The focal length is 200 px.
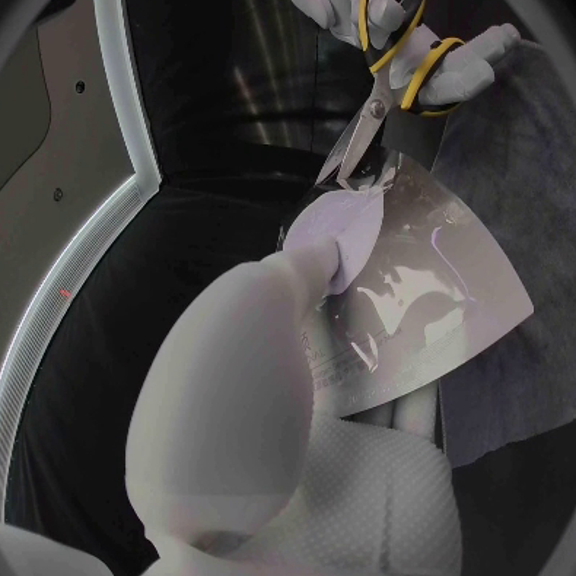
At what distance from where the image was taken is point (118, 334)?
0.769 m

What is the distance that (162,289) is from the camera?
921mm

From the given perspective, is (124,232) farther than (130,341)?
Yes

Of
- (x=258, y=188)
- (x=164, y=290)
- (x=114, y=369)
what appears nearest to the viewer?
(x=114, y=369)

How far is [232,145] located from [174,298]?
0.908 metres

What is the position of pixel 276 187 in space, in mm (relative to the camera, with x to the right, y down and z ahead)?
(-77, -556, 1302)

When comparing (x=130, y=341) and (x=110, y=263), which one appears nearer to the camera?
(x=130, y=341)

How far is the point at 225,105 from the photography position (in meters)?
1.028

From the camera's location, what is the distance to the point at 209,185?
140.2 centimetres

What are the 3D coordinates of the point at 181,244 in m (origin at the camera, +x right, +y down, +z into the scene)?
(-0.649, -0.227, 1.102)

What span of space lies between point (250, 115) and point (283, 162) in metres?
0.323

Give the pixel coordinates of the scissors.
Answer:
(384, 85)

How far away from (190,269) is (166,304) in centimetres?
20.0

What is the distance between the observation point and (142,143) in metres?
1.213

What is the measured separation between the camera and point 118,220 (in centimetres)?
122.0

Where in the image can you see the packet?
[419, 304]

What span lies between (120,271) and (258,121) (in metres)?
1.169

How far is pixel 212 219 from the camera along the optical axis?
121.4cm

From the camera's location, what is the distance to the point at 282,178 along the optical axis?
1.295 m
